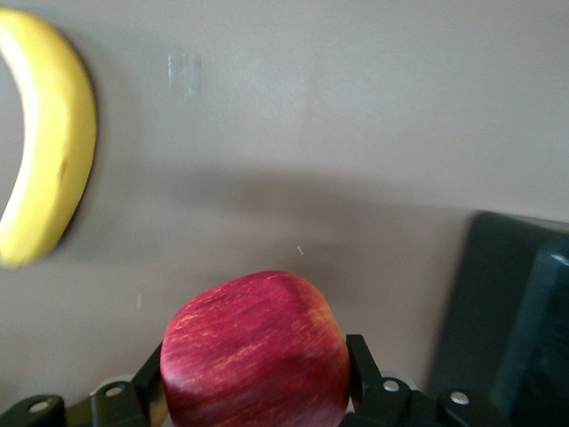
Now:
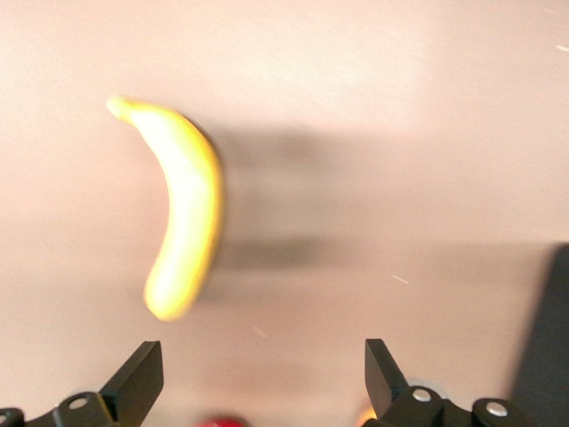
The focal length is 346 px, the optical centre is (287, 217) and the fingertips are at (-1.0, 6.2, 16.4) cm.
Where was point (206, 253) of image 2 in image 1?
[61, 188]
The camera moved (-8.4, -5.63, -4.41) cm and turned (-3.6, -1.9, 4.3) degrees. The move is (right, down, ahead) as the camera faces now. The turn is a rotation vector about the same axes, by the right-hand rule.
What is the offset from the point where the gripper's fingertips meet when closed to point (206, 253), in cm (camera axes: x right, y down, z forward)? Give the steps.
Match in image 1: (61, 188)
Lens distortion: small
With the camera's turn undone = (61, 188) rotated by (3.6, 1.9, -4.3) degrees = (74, 183)
Disparity in x = 74 − 206 = -132 px
Pixels from centre = 74 − 287 = -213 px
Depth = (focal length × move right − pixels from centre × move ahead) ÷ disparity = (346 × (-8.4) − (-213) × (-4.41)) ÷ (-132) = (-2906.4 − 939.33) ÷ (-132) = -3845.73 ÷ (-132) = 29.1 cm
Right of the camera = (x − centre x) × depth ÷ focal length = (206 − 287) × 29.1 ÷ 346 = -6.8 cm
Down from the camera = (y − centre y) × depth ÷ focal length = (253 − 217) × 29.1 ÷ 346 = 3.0 cm
Offset = (right, down, depth) − fingertips = (-6.8, 3.0, 29.1) − (-1.0, 6.2, 16.4) = (-5.8, -3.2, 12.7) cm
Between the fingers? no
